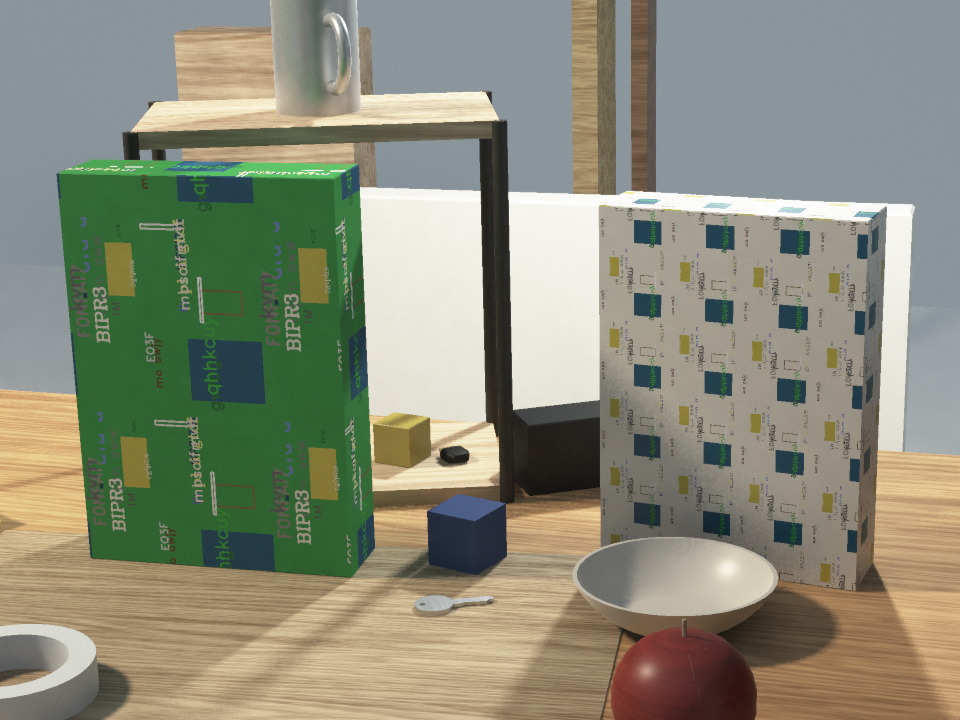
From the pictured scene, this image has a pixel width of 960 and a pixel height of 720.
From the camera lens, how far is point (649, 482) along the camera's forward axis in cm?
130.0

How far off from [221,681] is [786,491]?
410mm

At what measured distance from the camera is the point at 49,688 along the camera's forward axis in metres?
1.085

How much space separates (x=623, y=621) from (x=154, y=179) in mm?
441

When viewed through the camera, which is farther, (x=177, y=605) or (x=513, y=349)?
(x=513, y=349)

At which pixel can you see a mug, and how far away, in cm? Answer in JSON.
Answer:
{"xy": [315, 57], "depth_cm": 139.4}

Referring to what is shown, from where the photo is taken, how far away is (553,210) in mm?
2489

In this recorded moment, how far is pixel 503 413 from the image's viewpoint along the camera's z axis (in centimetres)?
142.1

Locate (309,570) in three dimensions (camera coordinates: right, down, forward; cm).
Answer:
(-12.3, 15.2, 130.6)

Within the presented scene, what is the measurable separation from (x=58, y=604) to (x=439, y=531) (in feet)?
0.896

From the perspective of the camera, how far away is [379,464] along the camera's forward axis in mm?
1500

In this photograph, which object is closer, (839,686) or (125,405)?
(839,686)

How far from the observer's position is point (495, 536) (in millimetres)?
1314

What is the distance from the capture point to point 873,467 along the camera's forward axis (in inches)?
50.20

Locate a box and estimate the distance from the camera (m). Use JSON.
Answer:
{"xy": [743, 376], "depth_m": 1.250}

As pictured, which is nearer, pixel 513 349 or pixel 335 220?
pixel 335 220

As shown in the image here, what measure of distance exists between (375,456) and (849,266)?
0.472 m

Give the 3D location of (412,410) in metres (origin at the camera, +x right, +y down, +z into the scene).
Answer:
(-0.098, 0.074, 2.632)

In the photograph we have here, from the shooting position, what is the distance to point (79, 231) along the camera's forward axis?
127.6cm
